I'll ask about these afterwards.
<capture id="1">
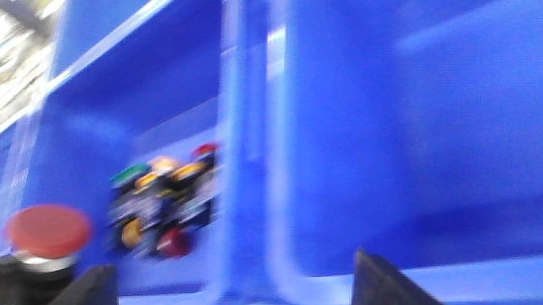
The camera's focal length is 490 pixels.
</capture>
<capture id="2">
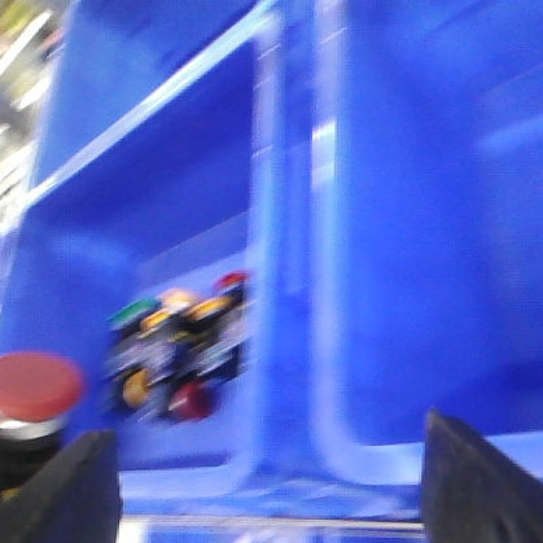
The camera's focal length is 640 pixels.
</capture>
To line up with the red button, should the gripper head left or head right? left
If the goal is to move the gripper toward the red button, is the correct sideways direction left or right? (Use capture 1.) left
